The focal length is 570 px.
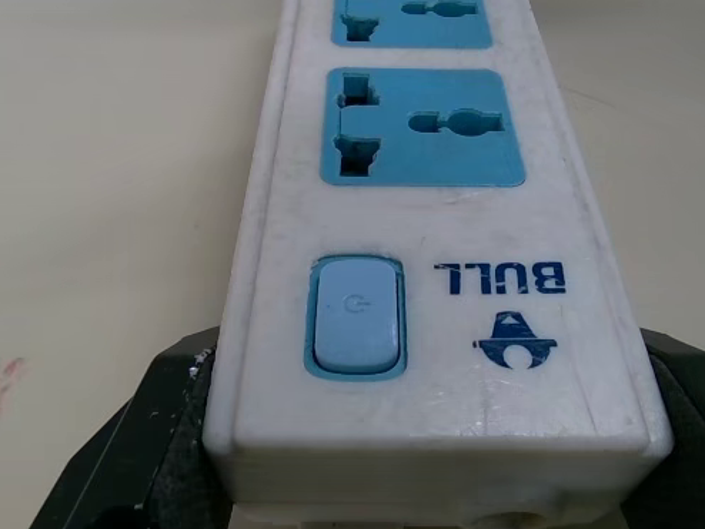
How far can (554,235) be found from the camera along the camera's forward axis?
0.082m

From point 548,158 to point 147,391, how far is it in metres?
0.071

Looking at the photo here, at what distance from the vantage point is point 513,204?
8.6 centimetres

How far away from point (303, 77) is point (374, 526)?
3.19 inches

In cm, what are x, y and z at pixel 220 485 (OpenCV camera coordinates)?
(-1.7, 2.9, 7.2)

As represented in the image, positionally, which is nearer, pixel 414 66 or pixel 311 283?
pixel 311 283

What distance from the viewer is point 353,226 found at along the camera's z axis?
85 mm

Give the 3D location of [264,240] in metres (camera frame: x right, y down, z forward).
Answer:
(-0.013, -0.004, 0.084)

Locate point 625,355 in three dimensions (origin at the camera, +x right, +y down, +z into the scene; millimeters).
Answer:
(34, 12, 69)

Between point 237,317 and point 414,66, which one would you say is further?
point 414,66

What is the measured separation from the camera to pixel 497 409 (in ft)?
0.215

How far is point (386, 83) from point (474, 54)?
0.021 m

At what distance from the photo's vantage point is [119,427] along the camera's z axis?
0.065 m

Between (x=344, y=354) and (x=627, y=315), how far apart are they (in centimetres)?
3.8

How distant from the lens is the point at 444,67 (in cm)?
11.0

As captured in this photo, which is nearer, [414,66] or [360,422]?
[360,422]

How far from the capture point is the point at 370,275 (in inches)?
3.07

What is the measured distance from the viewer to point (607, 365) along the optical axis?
6.8 cm

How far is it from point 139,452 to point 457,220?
53 millimetres

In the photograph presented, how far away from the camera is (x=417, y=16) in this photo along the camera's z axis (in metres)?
0.122

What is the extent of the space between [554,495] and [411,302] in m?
0.031
